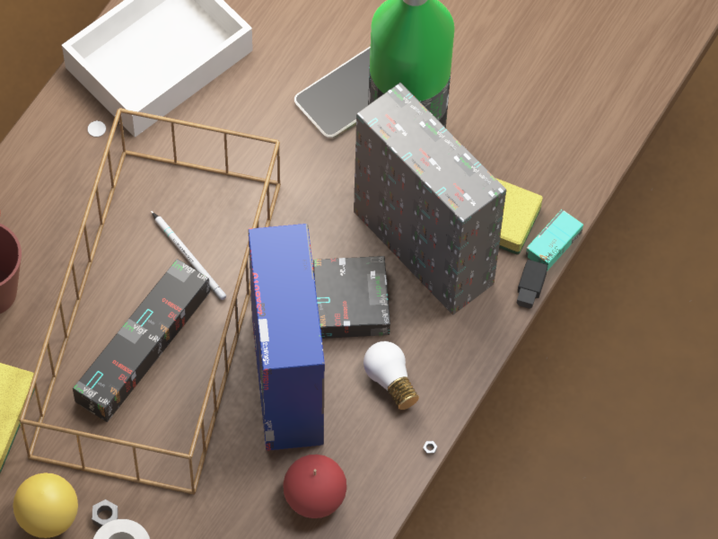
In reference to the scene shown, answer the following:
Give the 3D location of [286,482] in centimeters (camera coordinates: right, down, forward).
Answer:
(-7.5, 22.1, 270.3)

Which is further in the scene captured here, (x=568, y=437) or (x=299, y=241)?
(x=568, y=437)

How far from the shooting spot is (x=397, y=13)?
270.5cm

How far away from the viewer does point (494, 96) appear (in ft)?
9.79

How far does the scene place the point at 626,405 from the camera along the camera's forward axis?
3.77m

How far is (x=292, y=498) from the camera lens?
8.846ft

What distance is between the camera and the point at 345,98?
2969 millimetres

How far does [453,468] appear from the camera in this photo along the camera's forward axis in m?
3.72

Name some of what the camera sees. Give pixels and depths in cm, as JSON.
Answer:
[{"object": "coin", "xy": [97, 128], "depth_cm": 295.2}, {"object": "ball", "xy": [45, 505], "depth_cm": 266.6}]

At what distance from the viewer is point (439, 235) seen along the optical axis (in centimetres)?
274.1

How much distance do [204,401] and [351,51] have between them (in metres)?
0.52

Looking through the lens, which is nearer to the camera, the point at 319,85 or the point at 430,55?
the point at 430,55

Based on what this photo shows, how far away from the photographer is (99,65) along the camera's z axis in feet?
9.81

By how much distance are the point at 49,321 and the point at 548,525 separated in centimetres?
108.4

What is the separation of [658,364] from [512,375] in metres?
0.21

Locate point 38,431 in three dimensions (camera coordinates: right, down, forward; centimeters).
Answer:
(-34.1, 17.2, 277.0)

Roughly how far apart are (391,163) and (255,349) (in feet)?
0.87
